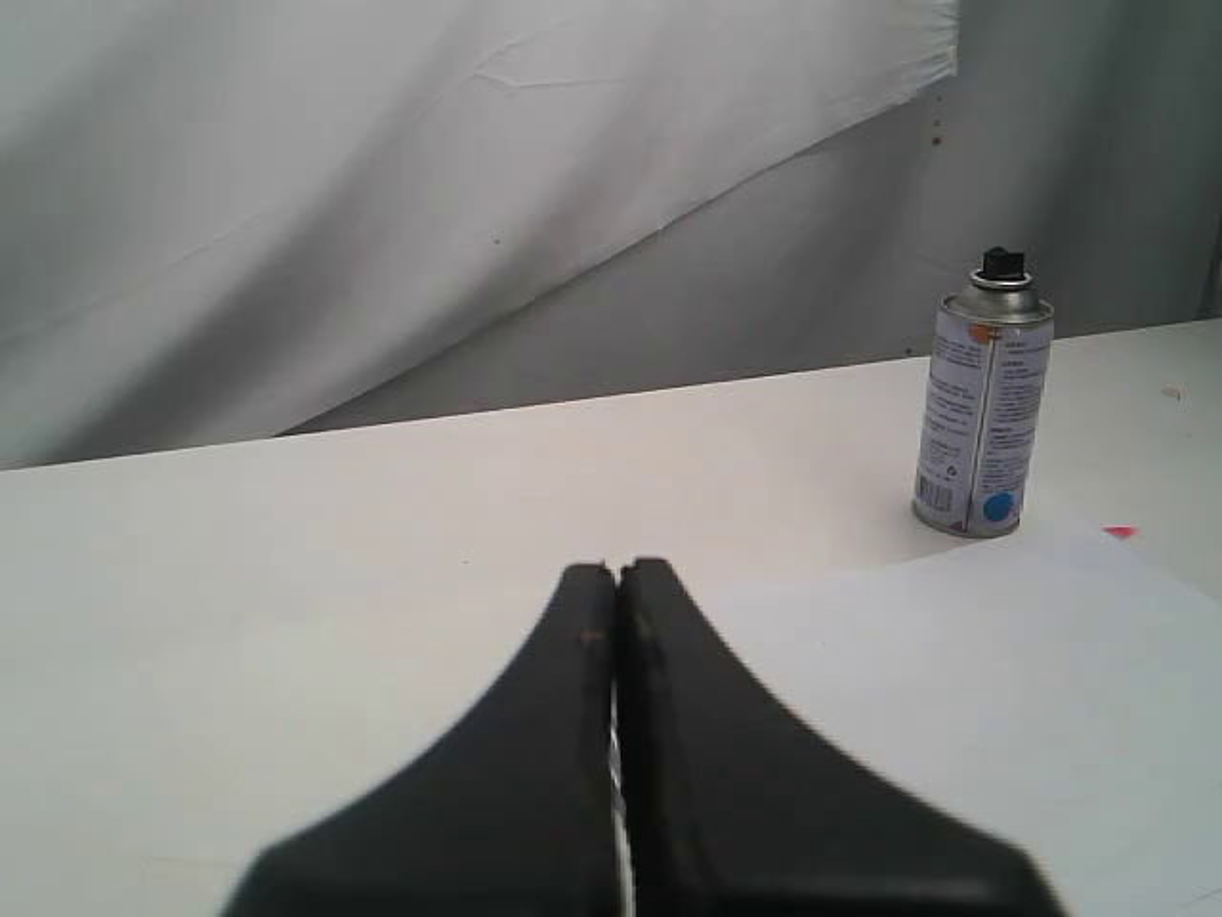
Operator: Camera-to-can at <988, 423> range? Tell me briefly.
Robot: Looks like 509mm.
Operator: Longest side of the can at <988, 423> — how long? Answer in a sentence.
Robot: It measures roughly 164mm.
